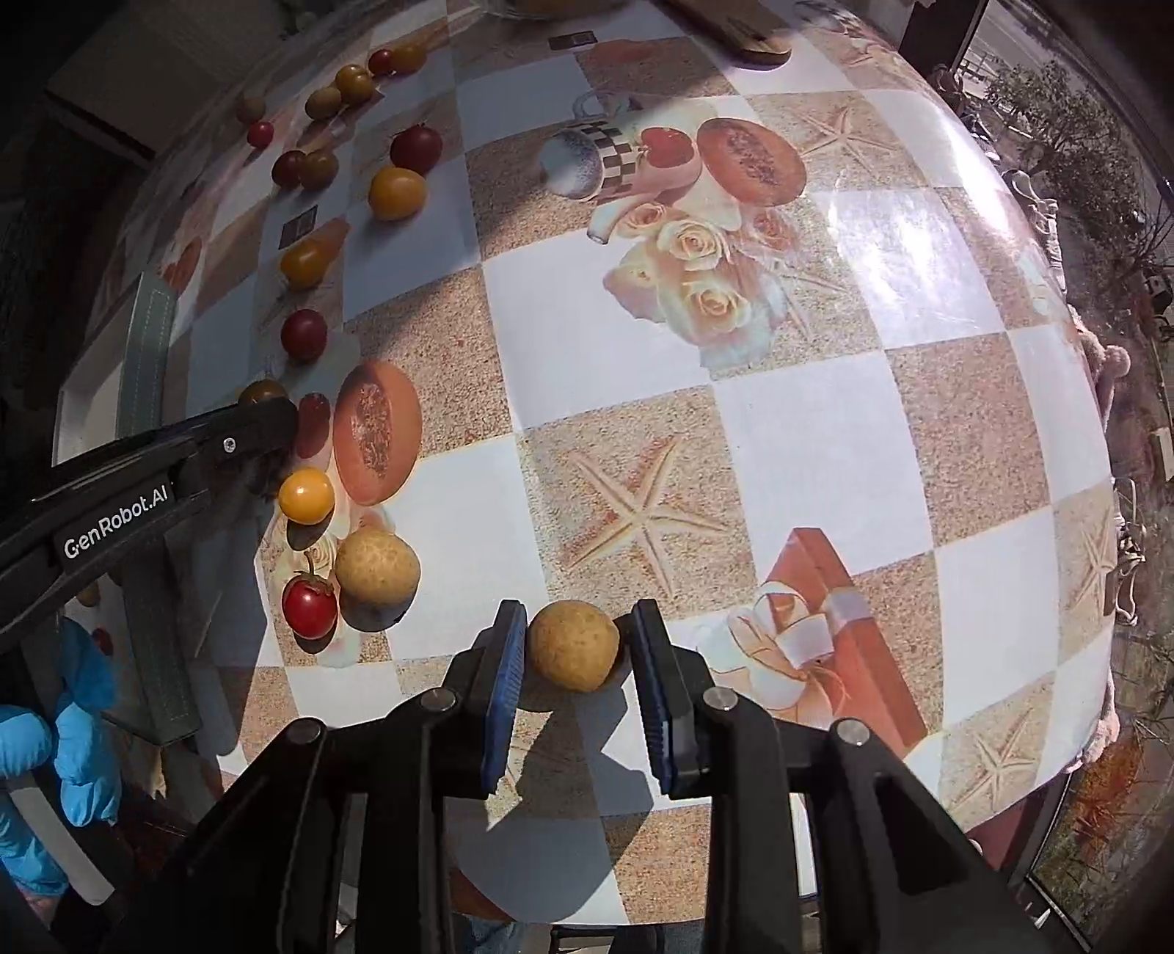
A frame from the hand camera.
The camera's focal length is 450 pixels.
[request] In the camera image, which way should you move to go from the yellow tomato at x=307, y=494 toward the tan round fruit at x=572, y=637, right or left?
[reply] right
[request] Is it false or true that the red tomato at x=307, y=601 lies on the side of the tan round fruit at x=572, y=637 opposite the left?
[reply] false
